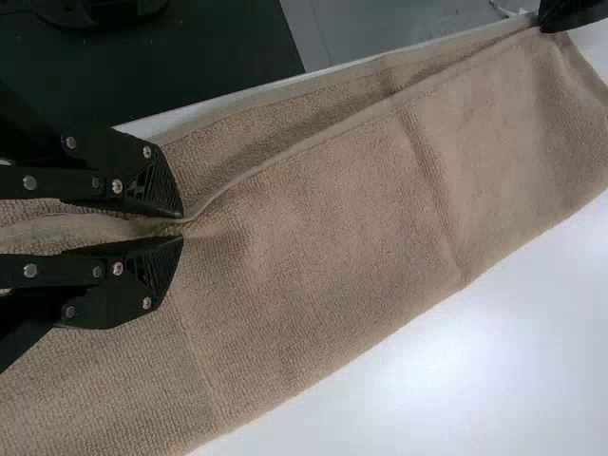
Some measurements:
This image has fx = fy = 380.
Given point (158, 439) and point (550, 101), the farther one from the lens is point (550, 101).
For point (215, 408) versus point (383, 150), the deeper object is point (383, 150).
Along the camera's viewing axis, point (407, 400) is 0.280m out.
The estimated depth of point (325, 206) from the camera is 0.241m.
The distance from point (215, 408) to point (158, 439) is 0.033m.
